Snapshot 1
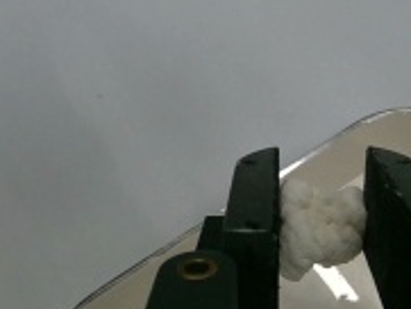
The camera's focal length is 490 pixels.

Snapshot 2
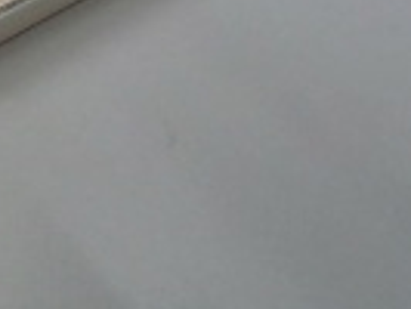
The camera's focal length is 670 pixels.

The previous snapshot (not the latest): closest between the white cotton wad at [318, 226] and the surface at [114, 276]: the white cotton wad at [318, 226]
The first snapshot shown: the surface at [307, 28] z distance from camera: 8.0 inches
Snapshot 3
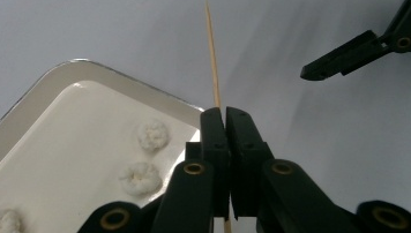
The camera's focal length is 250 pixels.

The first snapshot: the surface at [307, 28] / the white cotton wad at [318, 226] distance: 5.3 inches
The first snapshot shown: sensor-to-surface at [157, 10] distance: 9.1 inches
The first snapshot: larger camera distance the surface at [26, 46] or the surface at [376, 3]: the surface at [26, 46]
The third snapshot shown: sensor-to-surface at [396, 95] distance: 7.6 inches
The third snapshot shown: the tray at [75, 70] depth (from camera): 7.5 inches
